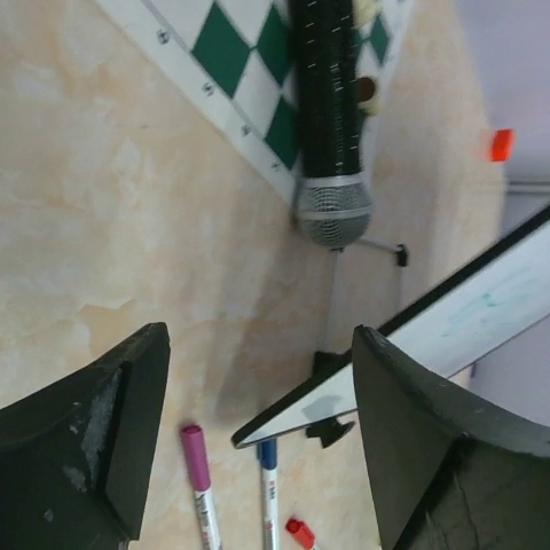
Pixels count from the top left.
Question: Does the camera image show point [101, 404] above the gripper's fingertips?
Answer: no

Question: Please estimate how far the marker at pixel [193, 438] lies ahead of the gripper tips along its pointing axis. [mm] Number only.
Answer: 26

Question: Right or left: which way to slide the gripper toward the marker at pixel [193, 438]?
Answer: left

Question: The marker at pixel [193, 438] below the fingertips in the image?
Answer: yes

